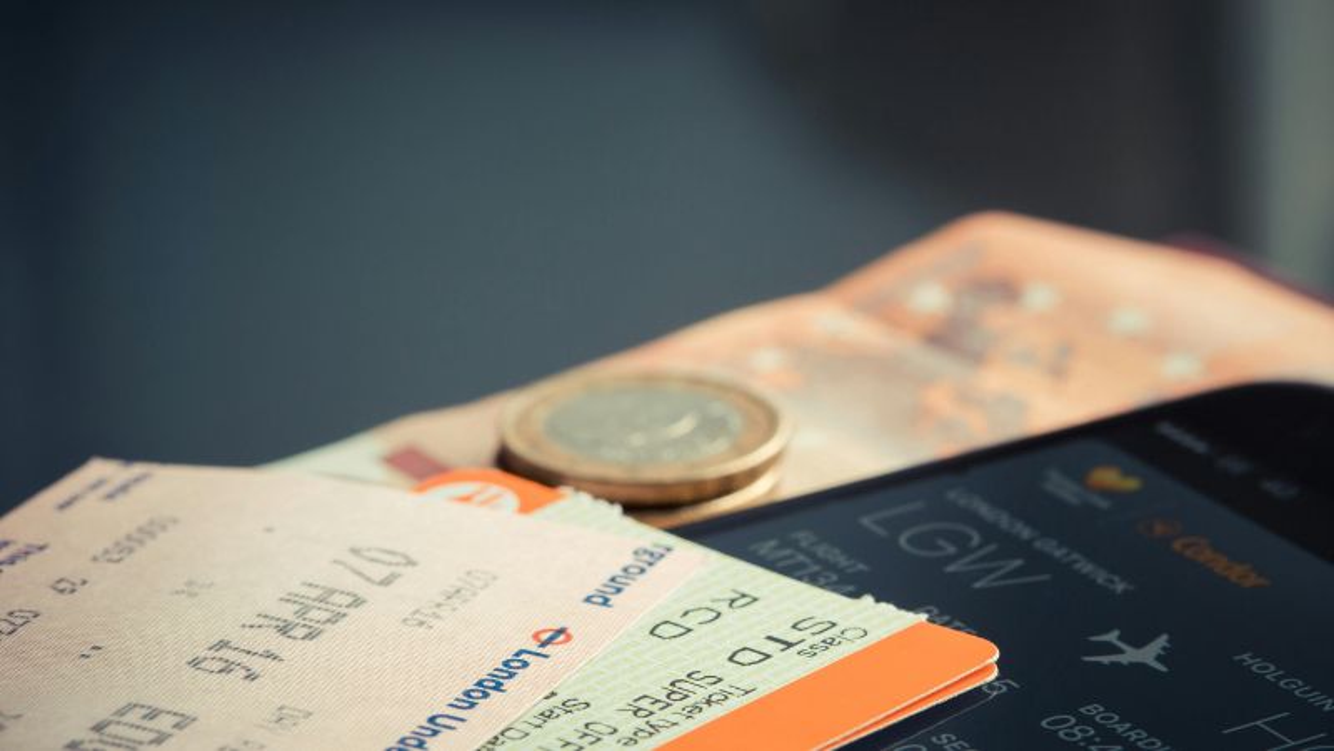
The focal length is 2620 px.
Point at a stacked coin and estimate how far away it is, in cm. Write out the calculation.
Pixel: (647, 439)
Endpoints: (501, 429), (784, 446)
Size in pixels = sqrt((784 - 501)**2 + (446 - 429)**2) = 284 px
Real size ~ 2.3 cm
Depth = focal length * real size / size in pixels = 2620 * 2.3 / 284 = 21.2 cm
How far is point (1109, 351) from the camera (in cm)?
24.8
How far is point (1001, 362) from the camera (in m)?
0.247
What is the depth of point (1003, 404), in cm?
23.9
